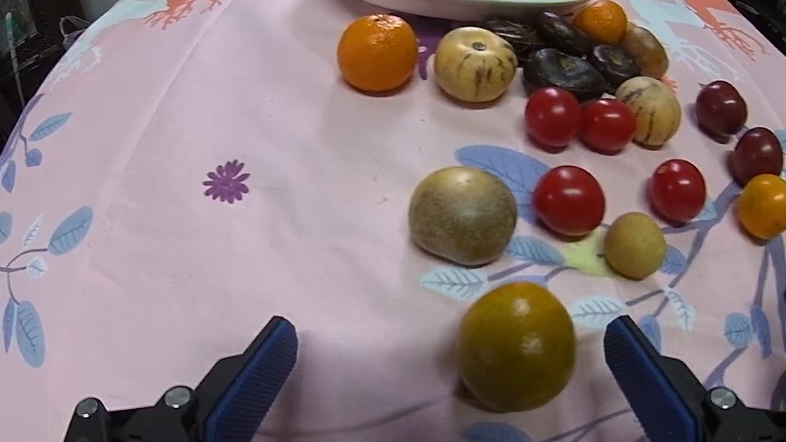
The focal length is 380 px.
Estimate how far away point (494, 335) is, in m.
0.10
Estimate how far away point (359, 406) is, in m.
0.11
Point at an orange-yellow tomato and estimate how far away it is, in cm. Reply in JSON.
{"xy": [766, 205], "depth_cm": 15.0}
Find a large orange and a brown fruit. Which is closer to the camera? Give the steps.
Large orange: at (376, 47), depth ≈ 18.2 cm
Brown fruit: at (461, 210), depth ≈ 13.1 cm
Depths: 13.1 < 18.2
Closer: brown fruit
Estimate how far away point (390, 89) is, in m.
0.21
